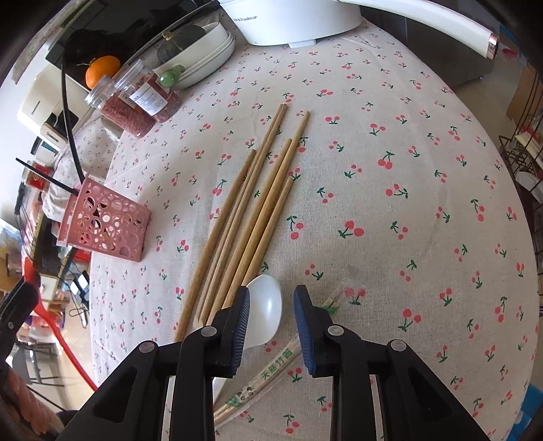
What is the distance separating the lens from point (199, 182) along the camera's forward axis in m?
0.204

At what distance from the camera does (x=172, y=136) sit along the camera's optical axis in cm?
25.2

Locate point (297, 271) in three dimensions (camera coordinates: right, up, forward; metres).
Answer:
(0.017, -0.023, 0.143)

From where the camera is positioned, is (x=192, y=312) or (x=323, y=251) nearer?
(x=323, y=251)

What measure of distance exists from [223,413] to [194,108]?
1.226 feet

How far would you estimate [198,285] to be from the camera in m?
0.168

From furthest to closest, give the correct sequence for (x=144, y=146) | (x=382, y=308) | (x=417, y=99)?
(x=144, y=146) > (x=417, y=99) > (x=382, y=308)

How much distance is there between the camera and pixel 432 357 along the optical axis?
0.090 metres

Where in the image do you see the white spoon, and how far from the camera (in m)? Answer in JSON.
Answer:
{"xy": [268, 309], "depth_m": 0.128}

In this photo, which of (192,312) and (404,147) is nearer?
(404,147)

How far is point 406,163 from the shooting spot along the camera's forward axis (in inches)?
5.18

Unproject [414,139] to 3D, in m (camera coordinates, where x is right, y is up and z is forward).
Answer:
(0.120, 0.084, 0.132)

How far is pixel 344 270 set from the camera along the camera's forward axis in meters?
0.132

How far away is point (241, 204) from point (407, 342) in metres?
0.162

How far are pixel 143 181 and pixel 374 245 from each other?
294mm

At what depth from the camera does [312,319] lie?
88mm

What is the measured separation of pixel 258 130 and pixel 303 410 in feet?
0.827

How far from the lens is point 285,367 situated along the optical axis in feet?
0.416
